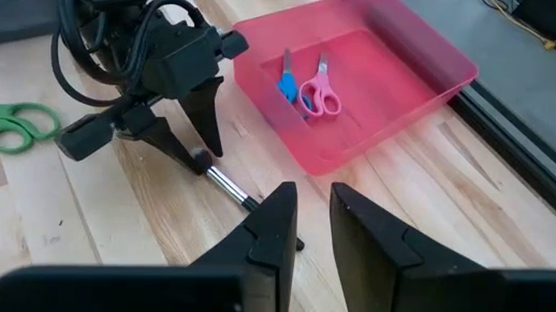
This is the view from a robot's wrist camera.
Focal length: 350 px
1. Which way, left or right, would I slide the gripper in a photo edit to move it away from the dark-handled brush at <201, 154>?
right
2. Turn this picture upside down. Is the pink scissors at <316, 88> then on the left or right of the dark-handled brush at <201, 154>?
left
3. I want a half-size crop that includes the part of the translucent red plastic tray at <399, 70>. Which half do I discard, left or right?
left
